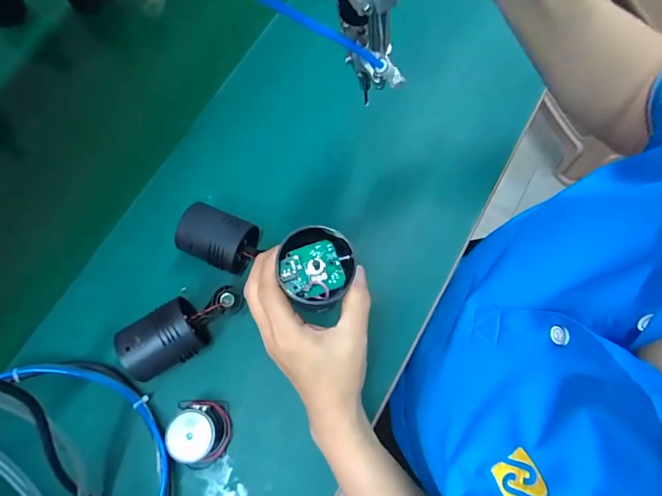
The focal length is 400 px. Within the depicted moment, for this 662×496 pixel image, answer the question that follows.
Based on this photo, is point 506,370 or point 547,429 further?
point 506,370

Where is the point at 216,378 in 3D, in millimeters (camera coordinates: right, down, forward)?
(-114, 131, 399)

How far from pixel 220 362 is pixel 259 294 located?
0.510 ft

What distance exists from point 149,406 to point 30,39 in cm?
52.3

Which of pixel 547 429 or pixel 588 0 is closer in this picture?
pixel 547 429

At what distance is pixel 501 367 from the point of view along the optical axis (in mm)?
239

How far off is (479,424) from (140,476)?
0.406 metres

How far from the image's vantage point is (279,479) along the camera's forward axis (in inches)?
14.94

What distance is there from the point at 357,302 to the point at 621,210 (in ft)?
0.559

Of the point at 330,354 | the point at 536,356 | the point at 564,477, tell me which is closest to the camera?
the point at 564,477

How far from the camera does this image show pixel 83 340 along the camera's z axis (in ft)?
1.362

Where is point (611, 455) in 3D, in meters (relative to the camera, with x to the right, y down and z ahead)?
(0.122, 0.090, 0.173)

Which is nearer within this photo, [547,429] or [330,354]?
[547,429]

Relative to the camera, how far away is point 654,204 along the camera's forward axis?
0.672 ft

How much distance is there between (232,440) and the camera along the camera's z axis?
1.259ft

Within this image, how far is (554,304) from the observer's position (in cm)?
22.9

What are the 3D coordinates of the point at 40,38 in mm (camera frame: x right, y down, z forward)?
(-405, -293, 555)

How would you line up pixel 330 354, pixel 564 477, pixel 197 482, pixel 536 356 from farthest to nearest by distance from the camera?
pixel 197 482, pixel 330 354, pixel 536 356, pixel 564 477

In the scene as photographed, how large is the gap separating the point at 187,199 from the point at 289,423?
0.277 metres

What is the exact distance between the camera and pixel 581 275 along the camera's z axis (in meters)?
0.225

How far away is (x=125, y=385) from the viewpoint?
1.276ft

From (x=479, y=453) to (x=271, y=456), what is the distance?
227 millimetres

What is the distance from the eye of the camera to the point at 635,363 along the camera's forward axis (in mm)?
165
